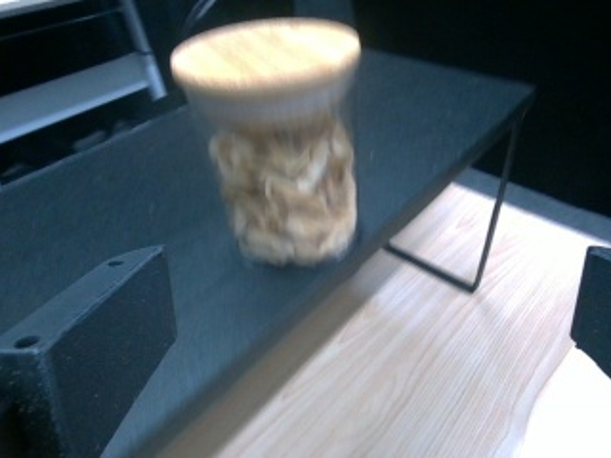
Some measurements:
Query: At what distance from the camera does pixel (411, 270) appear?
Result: around 458 mm
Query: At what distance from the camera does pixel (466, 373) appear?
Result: around 356 mm
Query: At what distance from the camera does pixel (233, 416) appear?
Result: around 353 mm
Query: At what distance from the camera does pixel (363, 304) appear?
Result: around 428 mm
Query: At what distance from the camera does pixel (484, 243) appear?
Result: around 477 mm
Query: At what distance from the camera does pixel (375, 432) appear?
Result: around 328 mm
